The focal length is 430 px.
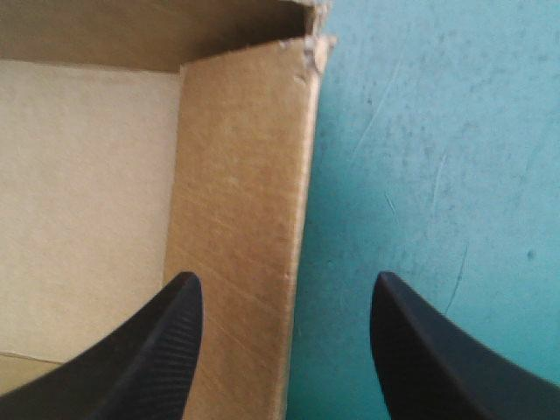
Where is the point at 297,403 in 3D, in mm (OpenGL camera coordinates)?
(10, -119, -242)

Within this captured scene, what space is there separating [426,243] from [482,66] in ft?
0.31

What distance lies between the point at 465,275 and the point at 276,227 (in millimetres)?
137

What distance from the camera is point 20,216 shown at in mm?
253

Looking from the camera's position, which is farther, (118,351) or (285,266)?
(285,266)

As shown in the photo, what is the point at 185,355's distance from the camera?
0.346 ft

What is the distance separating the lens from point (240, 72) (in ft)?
0.53

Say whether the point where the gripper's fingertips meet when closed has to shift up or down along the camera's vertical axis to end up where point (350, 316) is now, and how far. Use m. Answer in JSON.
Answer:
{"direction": "down", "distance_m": 0.037}

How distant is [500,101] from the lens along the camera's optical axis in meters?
0.22

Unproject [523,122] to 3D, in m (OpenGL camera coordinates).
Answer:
(0.124, 0.034, -0.221)

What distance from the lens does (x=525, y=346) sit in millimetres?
227

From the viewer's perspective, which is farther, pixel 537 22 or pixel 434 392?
pixel 537 22

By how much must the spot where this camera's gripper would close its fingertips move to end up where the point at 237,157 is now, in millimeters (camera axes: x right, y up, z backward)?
(-17, 44, -38)

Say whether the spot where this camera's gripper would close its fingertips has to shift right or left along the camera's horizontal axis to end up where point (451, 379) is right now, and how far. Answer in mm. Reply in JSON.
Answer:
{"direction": "right", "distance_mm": 27}

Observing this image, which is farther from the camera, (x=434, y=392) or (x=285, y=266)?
(x=285, y=266)

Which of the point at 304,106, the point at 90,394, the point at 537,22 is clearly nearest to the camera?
the point at 90,394

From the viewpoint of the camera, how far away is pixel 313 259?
23.6cm

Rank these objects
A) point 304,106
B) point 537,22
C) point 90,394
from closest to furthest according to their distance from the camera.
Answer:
point 90,394 < point 304,106 < point 537,22

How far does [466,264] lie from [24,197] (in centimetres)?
24.9

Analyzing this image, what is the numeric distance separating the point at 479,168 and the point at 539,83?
51 millimetres

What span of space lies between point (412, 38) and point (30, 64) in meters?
0.21

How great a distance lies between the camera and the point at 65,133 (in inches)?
9.76

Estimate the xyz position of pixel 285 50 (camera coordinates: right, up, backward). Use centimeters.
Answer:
(0.2, 4.4, -13.7)

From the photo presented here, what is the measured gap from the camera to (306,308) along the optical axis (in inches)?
9.38

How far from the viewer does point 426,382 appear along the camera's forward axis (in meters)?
0.08

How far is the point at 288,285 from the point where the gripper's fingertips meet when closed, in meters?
0.01
